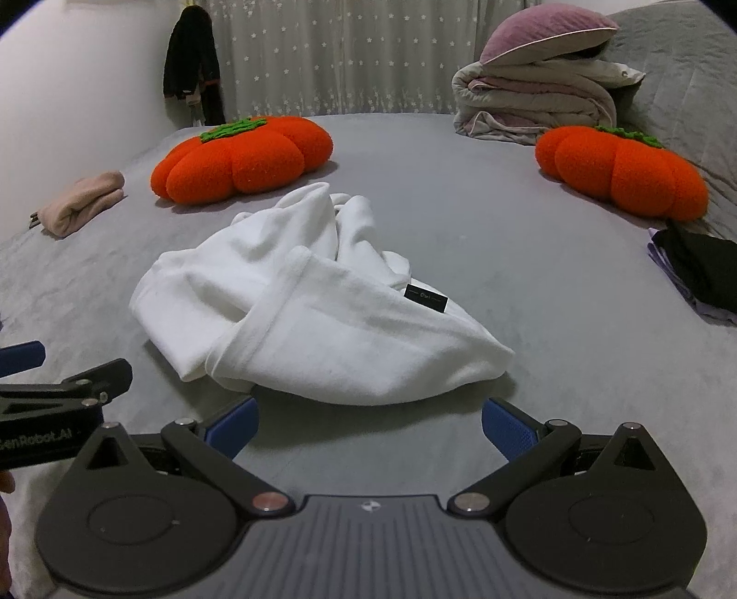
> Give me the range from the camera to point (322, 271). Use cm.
20.5 cm
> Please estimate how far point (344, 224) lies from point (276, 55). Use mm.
2544 mm
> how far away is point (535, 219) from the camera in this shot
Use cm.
43.2 cm
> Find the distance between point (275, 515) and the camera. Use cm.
5.3 cm
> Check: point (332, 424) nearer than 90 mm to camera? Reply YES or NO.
NO
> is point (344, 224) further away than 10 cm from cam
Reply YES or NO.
YES
